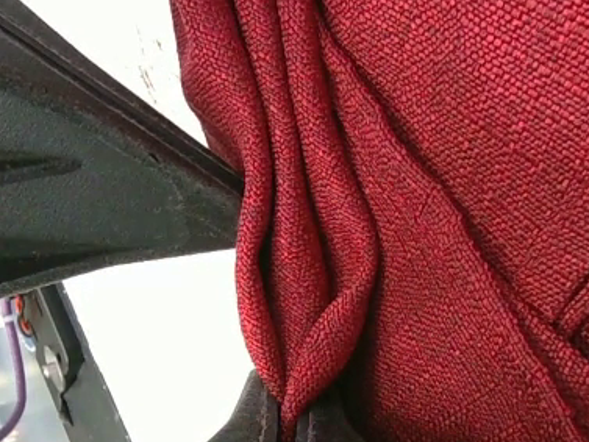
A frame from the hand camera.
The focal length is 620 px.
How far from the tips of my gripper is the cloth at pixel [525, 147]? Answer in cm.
8.0
